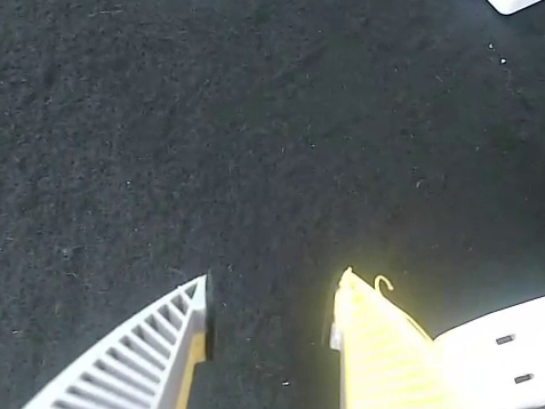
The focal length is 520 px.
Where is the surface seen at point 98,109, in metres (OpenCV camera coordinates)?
(-0.074, -0.040, 0.220)

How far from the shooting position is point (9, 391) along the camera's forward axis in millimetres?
176

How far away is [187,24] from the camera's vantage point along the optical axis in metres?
0.24

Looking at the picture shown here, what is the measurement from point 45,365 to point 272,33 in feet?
0.53

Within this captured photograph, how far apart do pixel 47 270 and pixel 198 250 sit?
0.185 ft

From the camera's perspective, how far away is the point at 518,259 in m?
0.19

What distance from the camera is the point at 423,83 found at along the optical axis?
0.22m

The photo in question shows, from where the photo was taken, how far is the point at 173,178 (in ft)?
0.68

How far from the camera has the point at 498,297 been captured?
0.18m

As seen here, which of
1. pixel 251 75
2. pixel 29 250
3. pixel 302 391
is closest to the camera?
pixel 302 391

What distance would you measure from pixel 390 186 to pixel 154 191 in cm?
9.2

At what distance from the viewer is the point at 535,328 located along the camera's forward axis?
0.16 meters

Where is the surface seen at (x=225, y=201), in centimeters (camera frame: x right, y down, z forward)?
(-1.8, -0.1, 20.2)

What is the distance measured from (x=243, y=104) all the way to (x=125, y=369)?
0.15 metres

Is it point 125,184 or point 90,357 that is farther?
point 125,184

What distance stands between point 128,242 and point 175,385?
111 millimetres

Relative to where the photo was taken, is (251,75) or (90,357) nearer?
(90,357)

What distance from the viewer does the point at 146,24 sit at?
0.24 m

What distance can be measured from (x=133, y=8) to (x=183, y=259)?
0.13m

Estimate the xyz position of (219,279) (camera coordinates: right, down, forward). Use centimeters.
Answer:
(-1.9, 2.7, 19.0)

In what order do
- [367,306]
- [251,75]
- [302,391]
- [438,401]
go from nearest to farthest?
[438,401], [367,306], [302,391], [251,75]

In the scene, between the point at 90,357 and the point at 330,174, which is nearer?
the point at 90,357

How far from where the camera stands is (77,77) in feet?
0.75
